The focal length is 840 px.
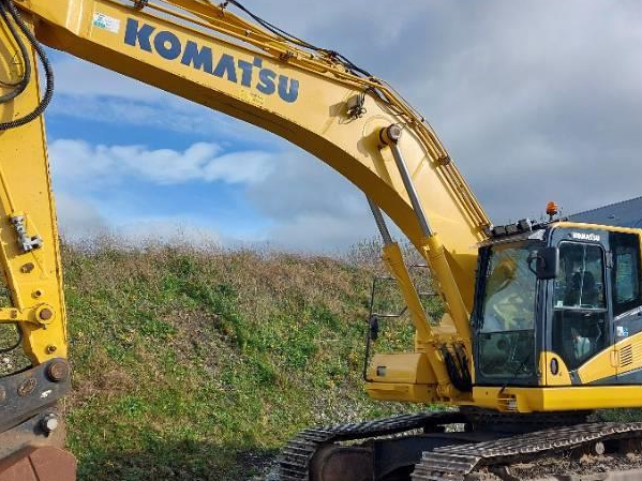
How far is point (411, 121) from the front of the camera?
7750 mm

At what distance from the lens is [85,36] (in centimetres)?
605

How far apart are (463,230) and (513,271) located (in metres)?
0.68

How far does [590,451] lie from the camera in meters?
7.65

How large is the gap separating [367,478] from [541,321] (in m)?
2.76

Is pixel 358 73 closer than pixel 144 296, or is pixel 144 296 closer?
pixel 358 73

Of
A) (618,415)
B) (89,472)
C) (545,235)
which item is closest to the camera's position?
(545,235)

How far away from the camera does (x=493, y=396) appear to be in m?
7.22

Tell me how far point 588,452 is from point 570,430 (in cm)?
37

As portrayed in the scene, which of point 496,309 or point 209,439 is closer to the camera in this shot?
point 496,309

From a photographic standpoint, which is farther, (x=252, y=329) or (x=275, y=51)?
(x=252, y=329)

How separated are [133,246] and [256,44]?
34.1 ft

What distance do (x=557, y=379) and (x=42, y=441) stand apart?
4171 mm

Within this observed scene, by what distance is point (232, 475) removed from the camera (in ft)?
36.2

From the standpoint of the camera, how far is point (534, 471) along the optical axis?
7.13 meters

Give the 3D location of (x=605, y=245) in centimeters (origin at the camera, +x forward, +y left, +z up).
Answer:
(759, -258, -5)

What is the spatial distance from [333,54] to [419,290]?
8.64ft

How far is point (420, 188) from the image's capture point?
7.71 metres

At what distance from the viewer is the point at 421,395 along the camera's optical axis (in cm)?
797

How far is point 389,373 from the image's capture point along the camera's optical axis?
326 inches

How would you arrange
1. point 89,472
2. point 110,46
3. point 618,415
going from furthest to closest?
point 618,415 > point 89,472 > point 110,46

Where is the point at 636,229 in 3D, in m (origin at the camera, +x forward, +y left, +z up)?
(7.78, -2.93, 0.10)

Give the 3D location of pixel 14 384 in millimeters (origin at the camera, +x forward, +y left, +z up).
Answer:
(5137, 1895, -889)
